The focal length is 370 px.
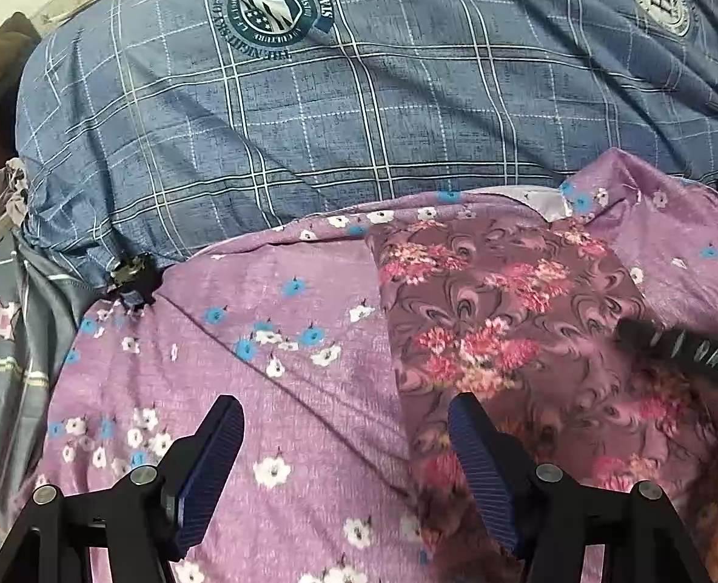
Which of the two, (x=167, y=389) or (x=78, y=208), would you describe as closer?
(x=167, y=389)

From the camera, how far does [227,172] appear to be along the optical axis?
16.93 inches

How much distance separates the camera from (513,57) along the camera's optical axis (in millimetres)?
353

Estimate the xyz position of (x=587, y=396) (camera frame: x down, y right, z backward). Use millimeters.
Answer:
(68, 151, -209)

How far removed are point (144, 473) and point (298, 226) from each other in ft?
1.256

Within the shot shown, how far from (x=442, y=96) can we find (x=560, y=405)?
339 mm

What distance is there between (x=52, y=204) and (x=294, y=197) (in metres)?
0.409

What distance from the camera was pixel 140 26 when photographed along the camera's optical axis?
351 millimetres

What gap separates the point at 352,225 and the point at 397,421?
24.0cm

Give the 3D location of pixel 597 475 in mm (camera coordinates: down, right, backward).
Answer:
(117, 156, -187)

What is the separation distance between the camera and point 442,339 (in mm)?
263

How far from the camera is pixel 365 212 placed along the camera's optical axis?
428mm

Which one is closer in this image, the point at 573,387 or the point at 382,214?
the point at 573,387

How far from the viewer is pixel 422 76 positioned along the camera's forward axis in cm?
37.0

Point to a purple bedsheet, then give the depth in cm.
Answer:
(280, 373), 31.1 cm

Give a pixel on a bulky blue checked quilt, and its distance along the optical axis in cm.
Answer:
(341, 100), 40.1 cm

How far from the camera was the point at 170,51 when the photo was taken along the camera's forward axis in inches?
14.57

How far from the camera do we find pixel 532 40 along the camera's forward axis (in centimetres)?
34.0

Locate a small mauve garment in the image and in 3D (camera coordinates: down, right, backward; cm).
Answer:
(510, 325), at (2.4, 11.0, -25.8)

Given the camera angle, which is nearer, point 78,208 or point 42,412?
point 42,412
